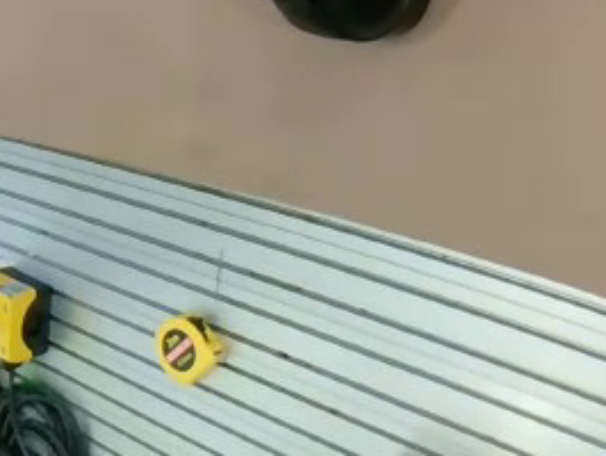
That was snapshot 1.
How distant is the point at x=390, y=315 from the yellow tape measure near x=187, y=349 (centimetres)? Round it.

20 centimeters.

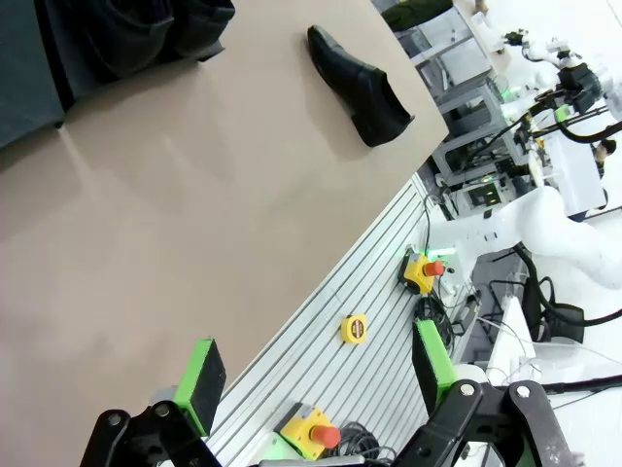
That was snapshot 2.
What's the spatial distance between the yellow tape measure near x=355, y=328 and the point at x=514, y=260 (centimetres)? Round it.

364 centimeters.

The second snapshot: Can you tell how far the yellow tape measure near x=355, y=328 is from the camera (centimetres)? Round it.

71 centimeters.

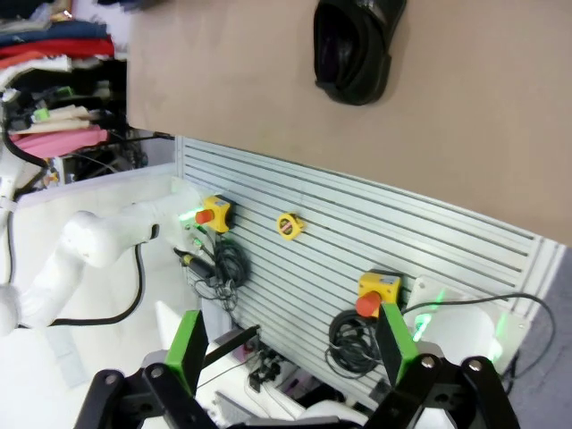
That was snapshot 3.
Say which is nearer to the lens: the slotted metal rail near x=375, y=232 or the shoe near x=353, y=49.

The shoe.

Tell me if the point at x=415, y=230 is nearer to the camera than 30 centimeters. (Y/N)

N.

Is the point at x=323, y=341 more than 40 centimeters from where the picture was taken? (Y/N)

Y.

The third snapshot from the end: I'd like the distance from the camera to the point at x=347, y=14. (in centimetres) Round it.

38 centimeters.

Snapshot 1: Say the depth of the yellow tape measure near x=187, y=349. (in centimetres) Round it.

72 centimeters.

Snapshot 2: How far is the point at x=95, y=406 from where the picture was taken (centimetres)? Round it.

28 centimeters.

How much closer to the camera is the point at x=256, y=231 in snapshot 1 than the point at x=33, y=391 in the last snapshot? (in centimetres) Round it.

87 centimeters.

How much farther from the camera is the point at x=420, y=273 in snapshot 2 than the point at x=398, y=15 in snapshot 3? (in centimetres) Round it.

51 centimeters.

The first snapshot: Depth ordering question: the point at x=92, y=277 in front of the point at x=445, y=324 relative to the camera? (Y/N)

N.

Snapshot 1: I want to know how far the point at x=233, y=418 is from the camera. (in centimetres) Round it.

73 centimeters.

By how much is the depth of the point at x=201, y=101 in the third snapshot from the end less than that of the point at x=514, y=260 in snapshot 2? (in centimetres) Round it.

307 centimeters.

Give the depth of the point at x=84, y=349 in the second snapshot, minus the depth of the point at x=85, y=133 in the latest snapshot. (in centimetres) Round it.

-128 centimeters.

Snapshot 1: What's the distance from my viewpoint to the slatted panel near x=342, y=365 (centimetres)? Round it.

66 centimeters.

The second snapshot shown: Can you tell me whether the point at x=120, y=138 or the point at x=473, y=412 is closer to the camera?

The point at x=473, y=412.

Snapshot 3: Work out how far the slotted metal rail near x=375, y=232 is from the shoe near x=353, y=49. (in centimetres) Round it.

37 centimeters.

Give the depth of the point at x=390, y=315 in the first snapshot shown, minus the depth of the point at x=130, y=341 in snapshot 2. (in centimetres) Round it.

30 centimeters.

